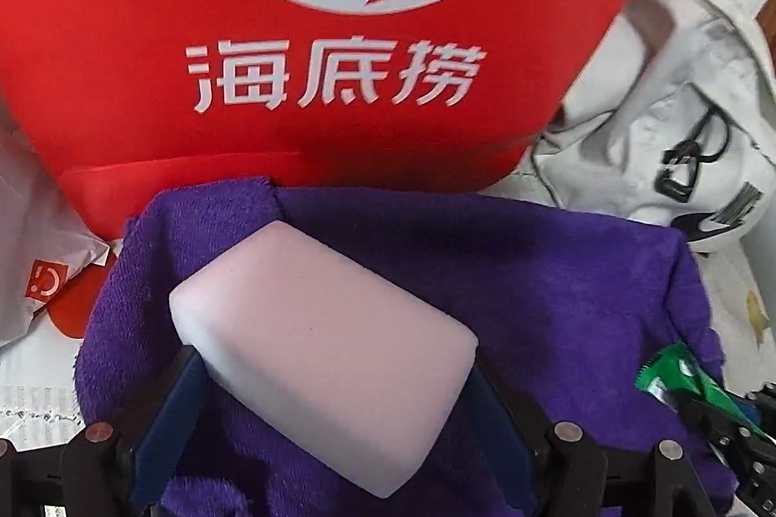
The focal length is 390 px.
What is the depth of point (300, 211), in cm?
15.5
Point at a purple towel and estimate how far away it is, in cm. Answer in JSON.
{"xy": [568, 302], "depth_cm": 19.2}
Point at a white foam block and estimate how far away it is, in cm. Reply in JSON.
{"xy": [337, 357], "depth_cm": 9.4}
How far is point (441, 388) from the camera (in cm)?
8.9
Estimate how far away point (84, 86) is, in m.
0.095
